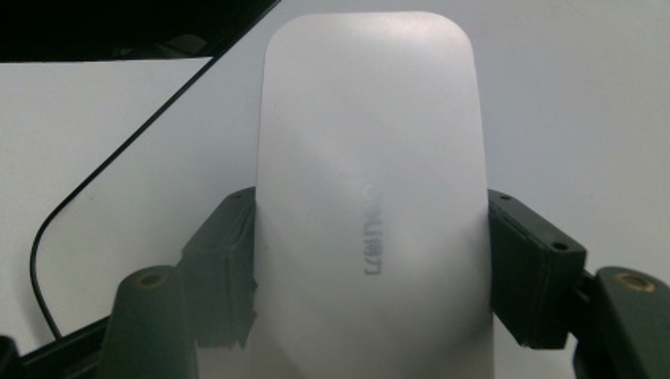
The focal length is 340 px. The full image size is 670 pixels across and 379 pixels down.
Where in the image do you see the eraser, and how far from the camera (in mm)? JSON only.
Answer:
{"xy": [372, 172], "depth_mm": 88}

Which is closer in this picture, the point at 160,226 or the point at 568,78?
the point at 568,78

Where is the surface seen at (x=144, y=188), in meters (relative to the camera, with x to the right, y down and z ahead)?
(-0.093, 0.000, 0.167)

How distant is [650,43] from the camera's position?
136 mm

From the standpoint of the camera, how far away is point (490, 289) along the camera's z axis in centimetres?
8.5

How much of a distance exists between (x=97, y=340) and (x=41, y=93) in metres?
0.318

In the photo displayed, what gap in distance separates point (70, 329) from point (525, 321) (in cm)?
18.9

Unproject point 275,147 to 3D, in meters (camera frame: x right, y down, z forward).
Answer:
(-0.015, -0.011, 0.091)

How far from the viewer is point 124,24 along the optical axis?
1186 mm

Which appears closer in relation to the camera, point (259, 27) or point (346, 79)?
point (346, 79)

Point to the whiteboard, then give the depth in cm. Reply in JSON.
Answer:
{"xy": [569, 95], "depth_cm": 14.0}

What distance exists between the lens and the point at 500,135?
144mm

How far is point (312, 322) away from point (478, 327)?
4.1cm

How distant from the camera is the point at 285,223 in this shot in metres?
0.087

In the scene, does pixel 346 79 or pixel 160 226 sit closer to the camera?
pixel 346 79

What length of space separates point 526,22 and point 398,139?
106 millimetres

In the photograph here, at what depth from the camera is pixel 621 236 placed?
0.425 ft

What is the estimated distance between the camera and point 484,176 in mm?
89

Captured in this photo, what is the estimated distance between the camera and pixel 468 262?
3.35 inches
